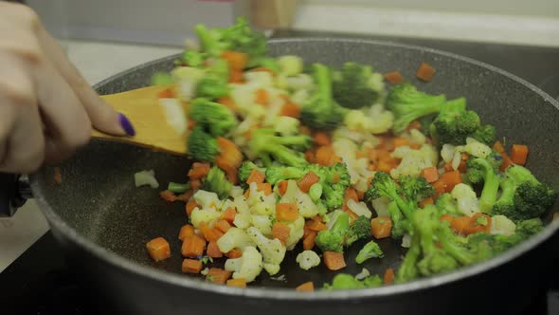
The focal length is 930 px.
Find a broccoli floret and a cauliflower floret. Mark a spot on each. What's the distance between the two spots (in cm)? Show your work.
Broccoli floret: at (232, 40), depth ≈ 57.1 cm
Cauliflower floret: at (414, 160), depth ≈ 55.2 cm
Offset across the image ≈ 13.2 cm
Depth offset = 57.1 − 55.2 = 1.9 cm
Straight-line distance = √(offset across the image² + depth offset²) = √(13.2² + 1.9²) = 13.3 cm
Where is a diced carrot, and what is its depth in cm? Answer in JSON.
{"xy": [228, 155], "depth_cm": 54.5}
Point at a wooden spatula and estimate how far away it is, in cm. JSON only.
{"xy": [146, 120], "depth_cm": 52.7}
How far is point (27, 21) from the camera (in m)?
0.443
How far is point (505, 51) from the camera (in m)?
0.690
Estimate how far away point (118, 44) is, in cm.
76.2
